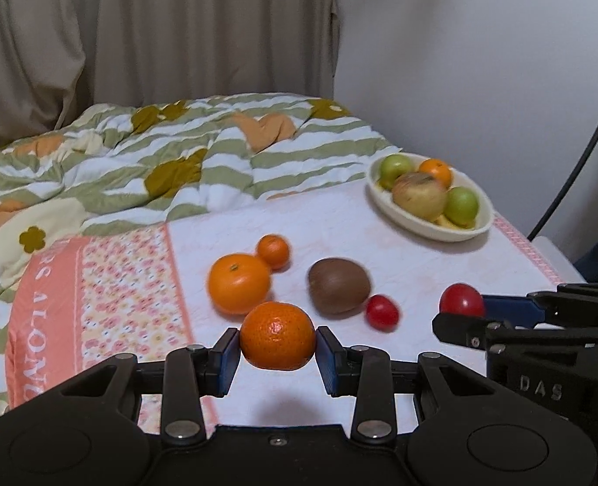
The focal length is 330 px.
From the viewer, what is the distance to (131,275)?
1.015ft

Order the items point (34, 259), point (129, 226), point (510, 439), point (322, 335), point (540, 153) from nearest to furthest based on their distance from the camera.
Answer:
point (510, 439), point (322, 335), point (34, 259), point (129, 226), point (540, 153)

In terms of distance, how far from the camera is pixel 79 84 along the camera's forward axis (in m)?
0.980

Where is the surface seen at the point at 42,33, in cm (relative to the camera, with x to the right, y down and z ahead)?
(-89.2, -77.8, 70.5)

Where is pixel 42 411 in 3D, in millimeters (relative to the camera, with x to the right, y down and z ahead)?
(-60, 39, 51)

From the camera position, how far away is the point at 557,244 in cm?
69.5

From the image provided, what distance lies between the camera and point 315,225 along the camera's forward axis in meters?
0.397

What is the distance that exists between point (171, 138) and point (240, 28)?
2.291 feet

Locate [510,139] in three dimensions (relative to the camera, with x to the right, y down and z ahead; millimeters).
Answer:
(612, -305, 764)

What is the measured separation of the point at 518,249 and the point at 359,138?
689 mm

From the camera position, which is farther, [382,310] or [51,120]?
[51,120]

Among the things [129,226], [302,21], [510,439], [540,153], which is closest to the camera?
[510,439]

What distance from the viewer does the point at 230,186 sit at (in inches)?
27.24

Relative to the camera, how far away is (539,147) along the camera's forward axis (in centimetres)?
68.4

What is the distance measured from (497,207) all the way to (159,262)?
3.128 feet

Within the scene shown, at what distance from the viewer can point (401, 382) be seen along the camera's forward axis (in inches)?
3.84

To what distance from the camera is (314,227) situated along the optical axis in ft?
1.289

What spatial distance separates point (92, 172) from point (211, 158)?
0.338 metres

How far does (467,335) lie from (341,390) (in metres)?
0.091

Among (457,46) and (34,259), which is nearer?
(34,259)

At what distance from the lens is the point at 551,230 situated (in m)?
0.701

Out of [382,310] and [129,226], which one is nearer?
[382,310]

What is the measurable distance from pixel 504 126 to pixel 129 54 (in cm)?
138.1
